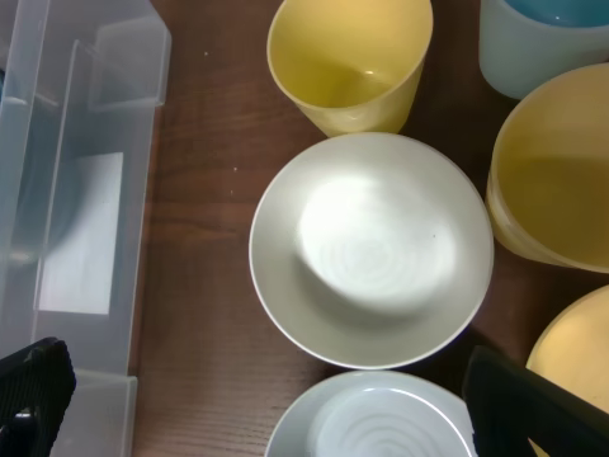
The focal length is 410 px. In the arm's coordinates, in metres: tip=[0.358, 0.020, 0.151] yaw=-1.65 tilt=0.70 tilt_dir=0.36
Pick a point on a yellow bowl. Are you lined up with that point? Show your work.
Yellow bowl: at (603, 348)
Where the gripper would land, going straight down: (349, 339)
Error right in the image ≈ 0.121 m
Error up in the image ≈ -0.002 m
Image right, in the arm's axes = (cos(yaw), sin(yaw)) = (cos(-1.65), sin(-1.65)) = (-0.079, -0.997)
Image up, in the arm's axes = (-sin(yaw), cos(yaw)) = (0.997, -0.079)
Move = error right * image right + error up * image up = 0.121 * (-0.079, -0.997) + (-0.002) * (0.997, -0.079) = (-0.012, -0.120) m
Goal = tip + move = (0.358, 0.020) + (-0.012, -0.120) = (0.346, -0.100) m
Length of the move = sqrt((-0.012)^2 + (-0.120)^2) = 0.121 m
Lined up (within 0.02 m)? 0.121 >= 0.02, so no
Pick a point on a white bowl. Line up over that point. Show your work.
White bowl: at (372, 234)
Where the gripper would land, going straight down: (349, 339)
Error right in the image ≈ 0.013 m
Error up in the image ≈ 0.060 m
Image right, in the arm's axes = (cos(yaw), sin(yaw)) = (cos(-1.65), sin(-1.65)) = (-0.079, -0.997)
Image up, in the arm's axes = (-sin(yaw), cos(yaw)) = (0.997, -0.079)
Move = error right * image right + error up * image up = 0.013 * (-0.079, -0.997) + 0.060 * (0.997, -0.079) = (0.059, -0.018) m
Goal = tip + move = (0.358, 0.020) + (0.059, -0.018) = (0.417, 0.002) m
Length of the move = sqrt(0.059^2 + (-0.018)^2) = 0.062 m
Lined up already (within 0.02 m)? 0.062 >= 0.02, so no
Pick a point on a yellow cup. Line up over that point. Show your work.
Yellow cup: at (347, 45)
Where the gripper would land, going straight down: (349, 339)
Error right in the image ≈ 0.007 m
Error up in the image ≈ 0.168 m
Image right, in the arm's axes = (cos(yaw), sin(yaw)) = (cos(-1.65), sin(-1.65)) = (-0.079, -0.997)
Image up, in the arm's axes = (-sin(yaw), cos(yaw)) = (0.997, -0.079)
Move = error right * image right + error up * image up = 0.007 * (-0.079, -0.997) + 0.168 * (0.997, -0.079) = (0.167, -0.020) m
Goal = tip + move = (0.358, 0.020) + (0.167, -0.020) = (0.525, 0.000) m
Length of the move = sqrt(0.167^2 + (-0.020)^2) = 0.168 m
Lined up already (within 0.02 m)? 0.168 >= 0.02, so no
